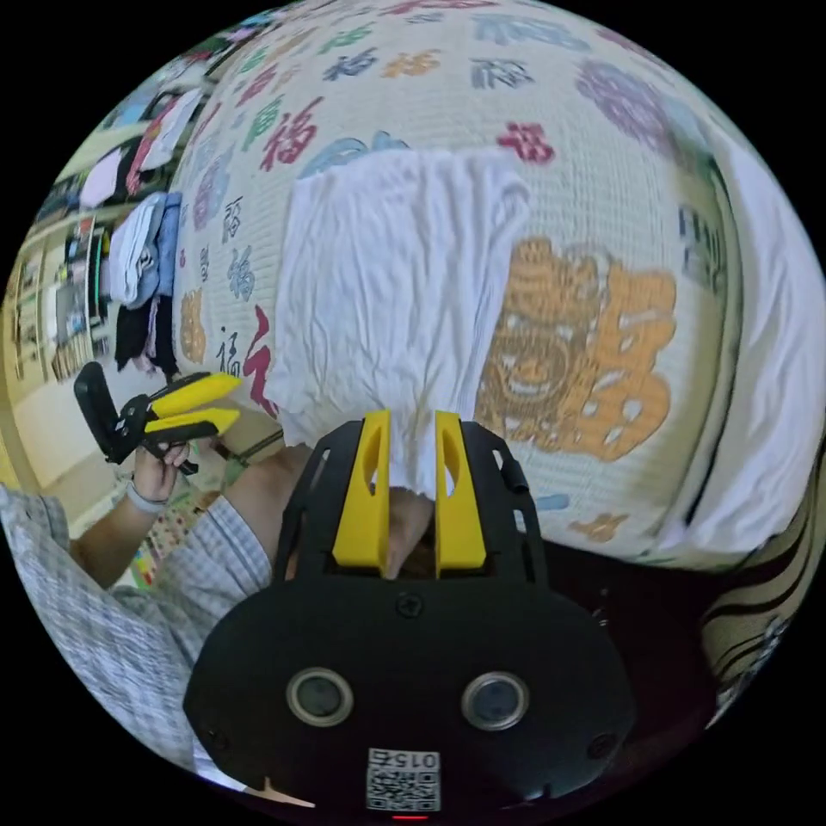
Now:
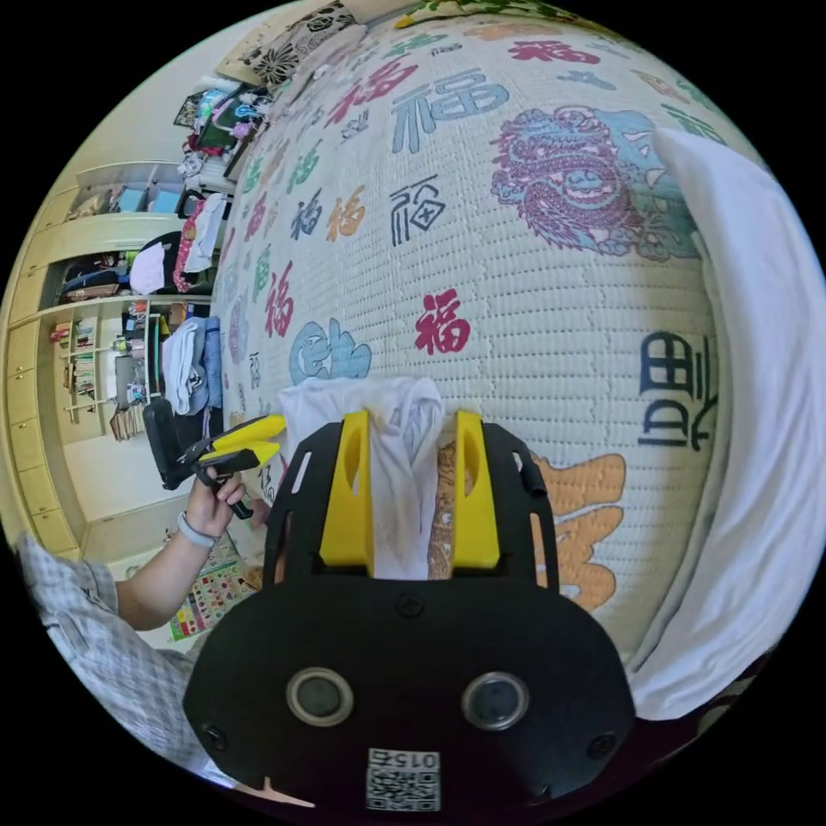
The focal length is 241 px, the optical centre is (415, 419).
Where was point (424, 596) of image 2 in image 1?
on the gripper
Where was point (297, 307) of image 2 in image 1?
[322, 131]
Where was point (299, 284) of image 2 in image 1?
[331, 111]
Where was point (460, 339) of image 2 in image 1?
[545, 156]
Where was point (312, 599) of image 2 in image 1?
on the gripper
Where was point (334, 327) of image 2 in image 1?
[381, 138]
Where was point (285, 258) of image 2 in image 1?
[309, 97]
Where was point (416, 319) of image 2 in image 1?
[496, 136]
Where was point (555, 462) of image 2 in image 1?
[627, 265]
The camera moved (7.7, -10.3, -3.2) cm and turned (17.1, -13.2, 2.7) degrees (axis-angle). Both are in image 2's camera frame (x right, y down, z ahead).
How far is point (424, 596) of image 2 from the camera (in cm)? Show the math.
In image 1: it moves with the camera, so can't triangulate
Depth ≈ 4.6 cm
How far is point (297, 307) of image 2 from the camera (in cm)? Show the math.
In image 1: (322, 131)
Lens distortion: too large to triangulate
Depth ≈ 25.7 cm
